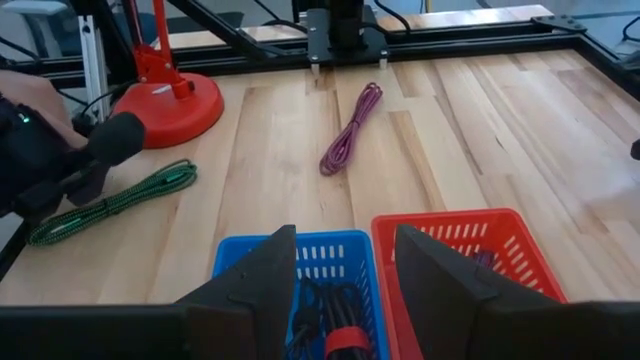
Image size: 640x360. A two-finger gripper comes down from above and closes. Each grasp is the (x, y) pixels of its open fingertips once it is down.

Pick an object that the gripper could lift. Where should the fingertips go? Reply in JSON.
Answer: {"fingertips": [[340, 125], [367, 131]]}

